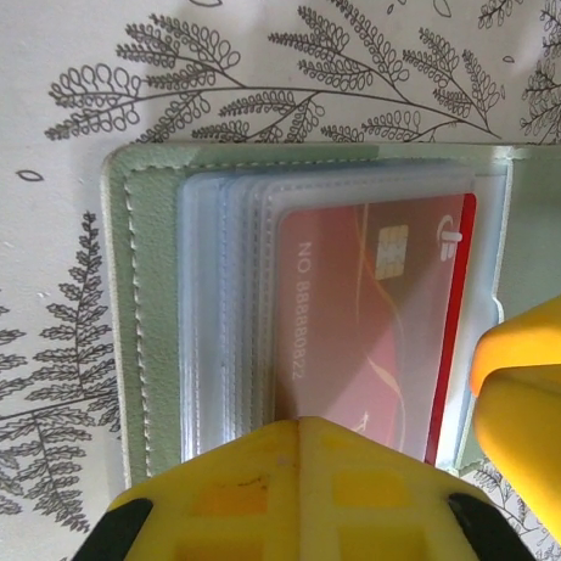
TCP delta to the red credit card at (366, 319) (centimetres; positive means right and down and forward)	1.4, -2.0, 1.4
move to the open card holder at (147, 330) in tool frame (centimetres; count right and down and forward as positive)	-2.7, -2.5, 0.1
